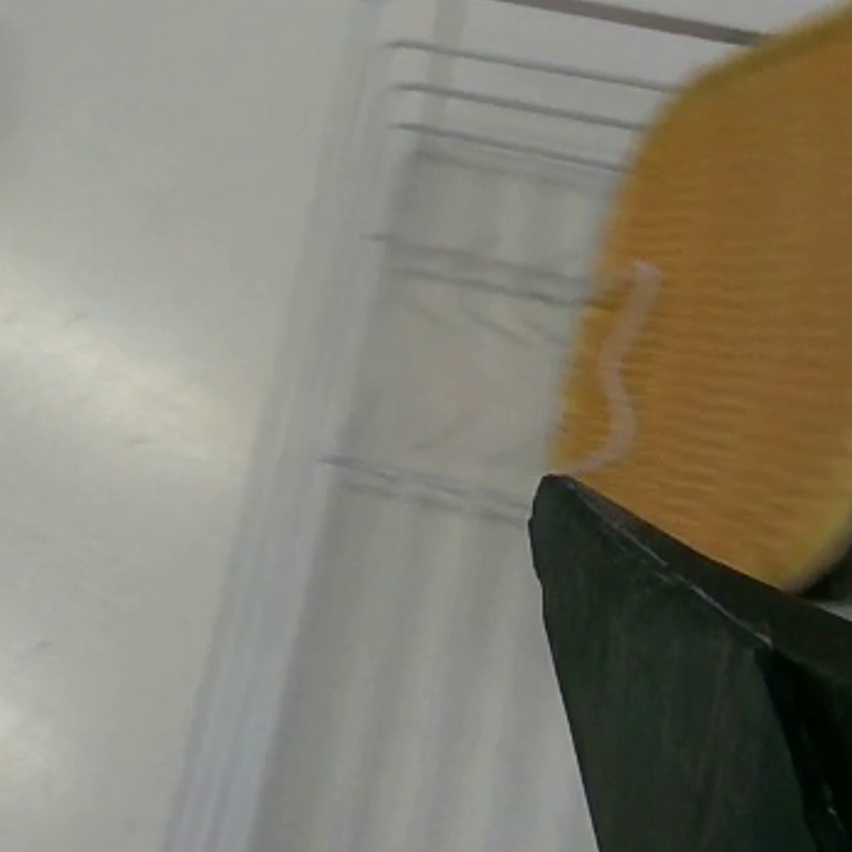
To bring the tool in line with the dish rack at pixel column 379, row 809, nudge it right.
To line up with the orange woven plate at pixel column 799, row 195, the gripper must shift right.
